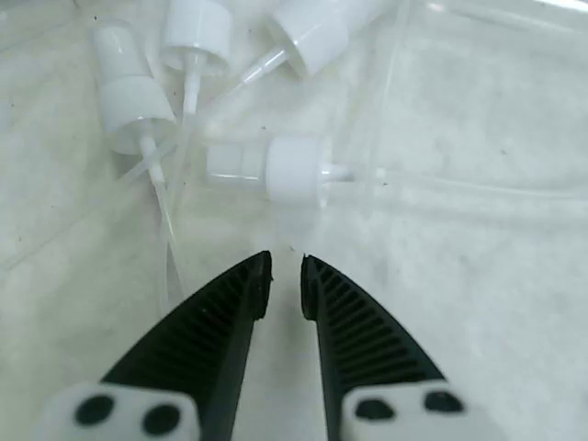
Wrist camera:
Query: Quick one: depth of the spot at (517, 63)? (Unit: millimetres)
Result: Roughly 165 millimetres.
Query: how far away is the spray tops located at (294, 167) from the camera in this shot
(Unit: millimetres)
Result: 155 millimetres.
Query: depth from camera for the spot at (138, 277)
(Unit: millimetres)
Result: Looks like 171 millimetres.
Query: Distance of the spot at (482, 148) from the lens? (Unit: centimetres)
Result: 16.5 centimetres from the camera.
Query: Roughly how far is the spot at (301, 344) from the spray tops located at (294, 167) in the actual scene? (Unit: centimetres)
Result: Approximately 6.9 centimetres.
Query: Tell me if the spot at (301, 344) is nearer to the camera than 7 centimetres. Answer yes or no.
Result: No.
